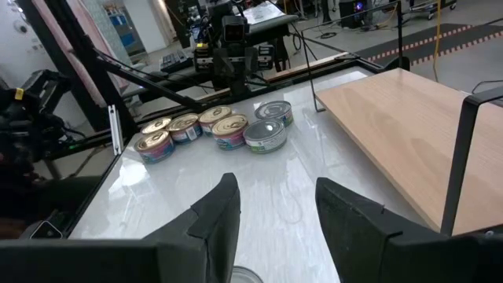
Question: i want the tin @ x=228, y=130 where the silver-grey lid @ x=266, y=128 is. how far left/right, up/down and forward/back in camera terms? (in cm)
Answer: 7.9 centimeters to the right, 0.2 centimeters up, 2.1 centimeters back

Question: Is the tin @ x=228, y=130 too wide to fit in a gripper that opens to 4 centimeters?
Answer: yes

